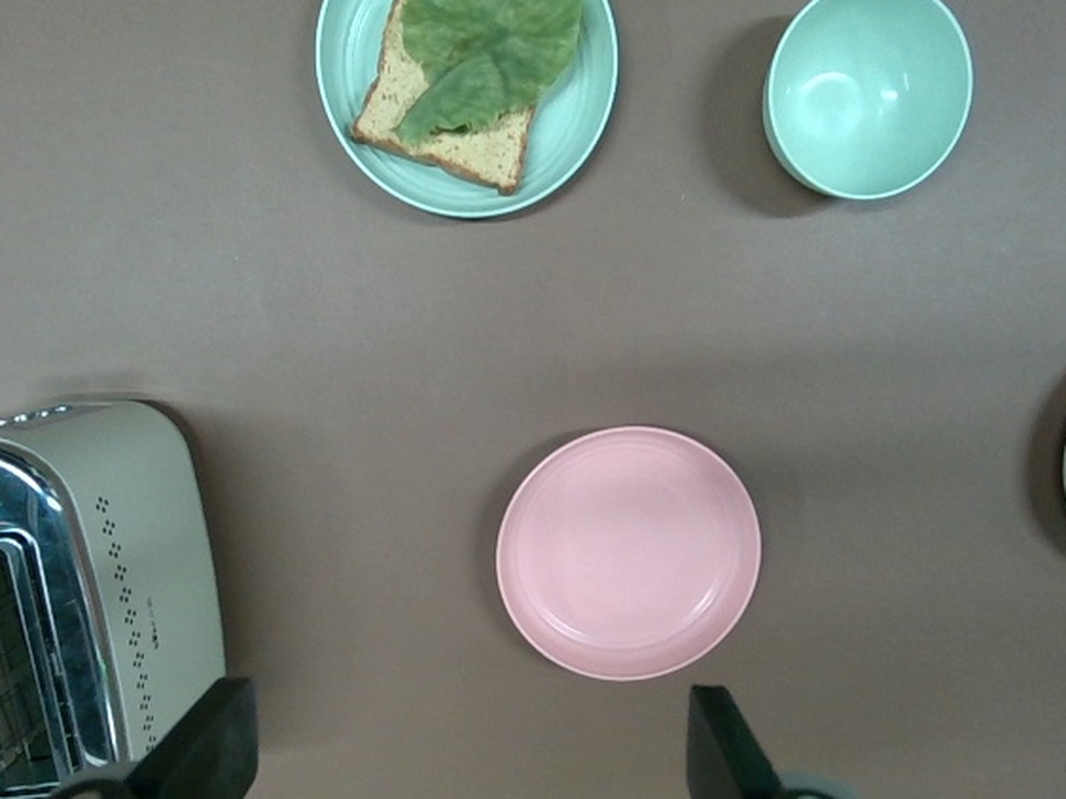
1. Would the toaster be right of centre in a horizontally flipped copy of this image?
yes
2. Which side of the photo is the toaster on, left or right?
left
